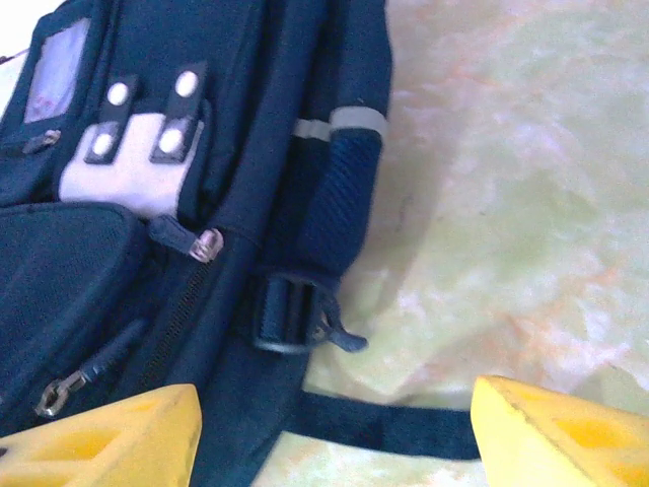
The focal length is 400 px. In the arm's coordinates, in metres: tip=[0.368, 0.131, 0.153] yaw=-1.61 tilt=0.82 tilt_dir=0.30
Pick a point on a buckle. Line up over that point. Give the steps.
Buckle: at (286, 315)
Spot straight below the gripper: (420, 385)
Error right in the picture ≈ -0.044 m
Error up in the picture ≈ 0.031 m
Picture right, in the arm's axes = (cos(yaw), sin(yaw)) = (cos(-1.61), sin(-1.61)) = (-0.039, -0.999)
Picture up, in the arm's axes = (-sin(yaw), cos(yaw)) = (0.999, -0.039)
Move = error right * picture right + error up * picture up = -0.044 * (-0.039, -0.999) + 0.031 * (0.999, -0.039) = (0.033, 0.043) m
Target = tip + move = (0.368, 0.131) + (0.033, 0.043) = (0.401, 0.174) m
Distance to move = sqrt(0.033^2 + 0.043^2) = 0.054 m
Lined up already (within 0.02 m)? 0.054 >= 0.02, so no
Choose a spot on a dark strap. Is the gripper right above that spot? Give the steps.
Dark strap: at (385, 426)
Spot straight below the gripper: (420, 385)
Error right in the picture ≈ -0.021 m
Error up in the picture ≈ -0.022 m
Picture right, in the arm's axes = (cos(yaw), sin(yaw)) = (cos(-1.61), sin(-1.61)) = (-0.039, -0.999)
Picture up, in the arm's axes = (-sin(yaw), cos(yaw)) = (0.999, -0.039)
Move = error right * picture right + error up * picture up = -0.021 * (-0.039, -0.999) + (-0.022) * (0.999, -0.039) = (-0.021, 0.022) m
Target = tip + move = (0.368, 0.131) + (-0.021, 0.022) = (0.347, 0.153) m
Distance to move = sqrt((-0.021)^2 + 0.022^2) = 0.030 m
Lined up (within 0.02 m)? 0.030 >= 0.02, so no
